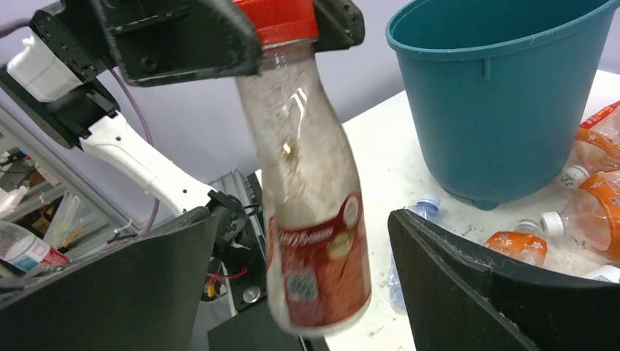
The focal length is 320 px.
Taking depth into account, pixel (274, 18) and pixel (343, 289) are 10.1 cm apart.
The actual distance between pixel (438, 322) and pixel (476, 108) is close to 32.5 cm.
Seen from the camera, pixel (170, 261) lies at a depth of 10.0 cm.
The direct distance between pixel (227, 262) and pixel (170, 261) works out to 46.7 cm.
In this image, the depth of pixel (476, 108) is roughly 35.8 cm.
From the look of it, pixel (518, 148) is 38.6 cm from the camera.
Looking at pixel (343, 289) and pixel (438, 322), the one further back is pixel (343, 289).
In this image, the depth of pixel (227, 262) is roughly 54.1 cm.
